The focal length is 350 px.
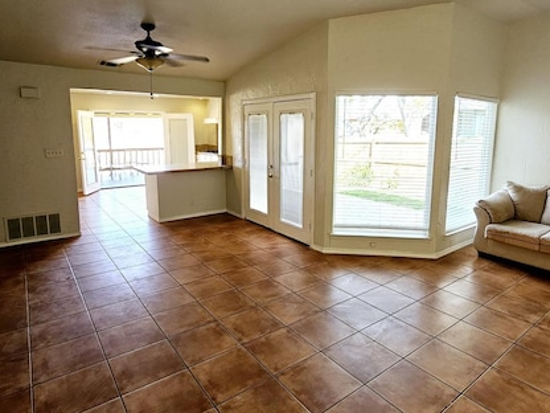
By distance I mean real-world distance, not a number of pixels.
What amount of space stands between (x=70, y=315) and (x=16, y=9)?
9.31 ft

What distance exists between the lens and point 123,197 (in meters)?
8.08

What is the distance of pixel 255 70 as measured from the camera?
17.5 ft

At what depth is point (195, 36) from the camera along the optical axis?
4.26 metres

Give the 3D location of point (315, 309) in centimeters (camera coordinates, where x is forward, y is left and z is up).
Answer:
(315, -37, -88)

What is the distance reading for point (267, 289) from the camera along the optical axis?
356 cm

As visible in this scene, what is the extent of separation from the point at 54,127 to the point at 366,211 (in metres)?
4.40

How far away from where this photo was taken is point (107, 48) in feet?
14.5

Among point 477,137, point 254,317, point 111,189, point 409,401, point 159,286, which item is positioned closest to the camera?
point 409,401

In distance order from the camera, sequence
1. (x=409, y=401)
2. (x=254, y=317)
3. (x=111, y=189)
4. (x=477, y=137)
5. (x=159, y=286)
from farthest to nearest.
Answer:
(x=111, y=189) > (x=477, y=137) > (x=159, y=286) > (x=254, y=317) > (x=409, y=401)

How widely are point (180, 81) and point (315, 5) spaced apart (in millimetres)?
3168

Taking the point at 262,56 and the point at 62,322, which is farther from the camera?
the point at 262,56

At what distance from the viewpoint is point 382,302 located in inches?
127

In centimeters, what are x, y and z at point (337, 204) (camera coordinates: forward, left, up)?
(438, -80, 4)

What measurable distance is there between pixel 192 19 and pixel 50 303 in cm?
313

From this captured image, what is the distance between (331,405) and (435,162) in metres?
2.93

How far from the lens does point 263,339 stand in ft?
8.99

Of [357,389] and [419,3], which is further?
[419,3]

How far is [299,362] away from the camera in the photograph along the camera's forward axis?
8.12 ft

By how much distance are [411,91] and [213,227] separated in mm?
3574

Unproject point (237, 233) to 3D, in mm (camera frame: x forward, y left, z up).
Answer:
(5423, 541, -383)

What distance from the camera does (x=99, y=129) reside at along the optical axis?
33.5 feet

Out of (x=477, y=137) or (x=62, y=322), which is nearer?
(x=62, y=322)
